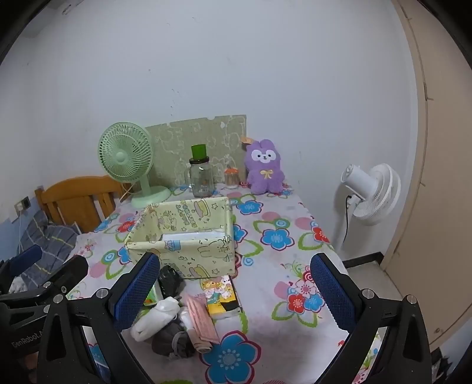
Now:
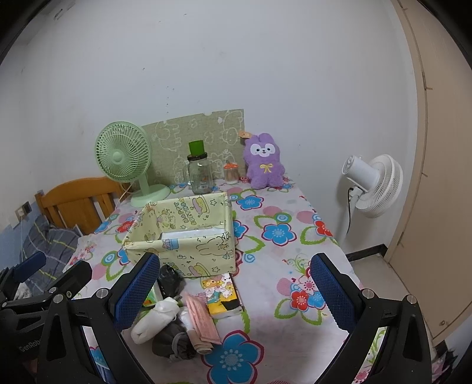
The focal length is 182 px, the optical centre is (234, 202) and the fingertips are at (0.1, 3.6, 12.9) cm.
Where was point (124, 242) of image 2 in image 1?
[127, 241]
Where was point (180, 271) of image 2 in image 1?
[180, 272]
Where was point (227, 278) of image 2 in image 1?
[227, 280]
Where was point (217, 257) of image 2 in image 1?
[218, 259]
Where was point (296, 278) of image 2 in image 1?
[293, 281]
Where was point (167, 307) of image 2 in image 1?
[168, 306]
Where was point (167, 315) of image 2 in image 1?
[167, 314]
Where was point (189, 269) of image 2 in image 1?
[189, 271]
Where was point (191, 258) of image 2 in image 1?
[192, 260]
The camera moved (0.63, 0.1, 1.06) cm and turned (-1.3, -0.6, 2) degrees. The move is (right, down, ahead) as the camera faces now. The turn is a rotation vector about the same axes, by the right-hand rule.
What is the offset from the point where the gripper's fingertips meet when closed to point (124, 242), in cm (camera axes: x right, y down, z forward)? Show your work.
Match in image 1: (127, 241)
Lens distortion: too large to triangulate
Depth by eye ≈ 27.7 cm
Right of the camera ≈ -19.6 cm
Down from the camera ≈ 7.1 cm
From the fingertips = (right, down, depth) − fingertips = (-19.6, 7.1, 27.7) − (0.1, 3.6, 12.9) = (-19.7, 3.5, 14.8) cm
Would closing now pinch that exact spot? no
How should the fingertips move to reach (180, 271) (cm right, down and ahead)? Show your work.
Match in image 1: (180, 272)
Lens distortion: small
Corrected for the turn = (180, 272) rotated by (1.3, 0.6, -2) degrees = (185, 269)
Disparity in x = 185 − 180 = 5 px, too small to triangulate
Depth by eye ≈ 30.9 cm
Right of the camera ≈ -10.1 cm
Down from the camera ≈ 12.8 cm
From the fingertips = (right, down, depth) − fingertips = (-10.1, 12.8, 30.9) − (0.1, 3.6, 12.9) = (-10.2, 9.2, 18.0) cm
Would closing now pinch that exact spot? no
